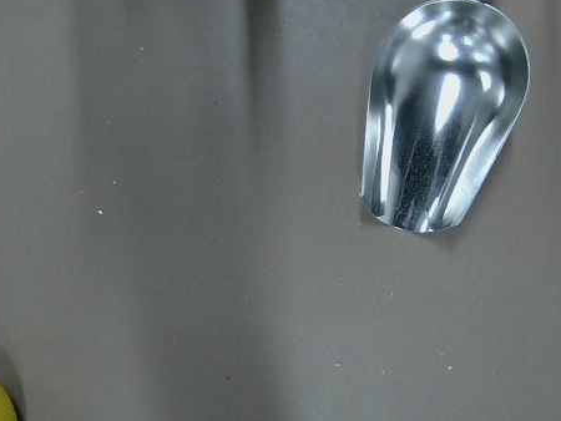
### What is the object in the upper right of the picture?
A scoop

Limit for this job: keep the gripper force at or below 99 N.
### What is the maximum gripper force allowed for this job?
99 N

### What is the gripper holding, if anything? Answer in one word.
Nothing

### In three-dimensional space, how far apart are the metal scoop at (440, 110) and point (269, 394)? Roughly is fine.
23 cm

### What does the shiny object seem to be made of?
Polished metal

